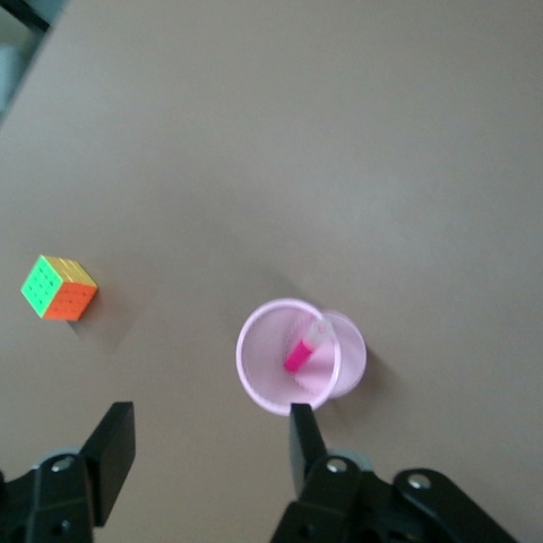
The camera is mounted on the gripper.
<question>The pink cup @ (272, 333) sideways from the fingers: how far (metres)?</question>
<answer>0.041 m right</answer>
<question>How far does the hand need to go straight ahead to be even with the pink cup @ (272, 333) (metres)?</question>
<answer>about 0.245 m</answer>
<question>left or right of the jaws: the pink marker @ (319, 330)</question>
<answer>right</answer>
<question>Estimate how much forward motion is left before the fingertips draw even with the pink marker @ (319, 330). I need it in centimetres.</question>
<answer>about 16.4 cm</answer>
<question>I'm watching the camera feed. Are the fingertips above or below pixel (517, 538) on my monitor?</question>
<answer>above</answer>
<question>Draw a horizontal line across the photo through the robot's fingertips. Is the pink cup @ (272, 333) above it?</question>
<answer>yes</answer>
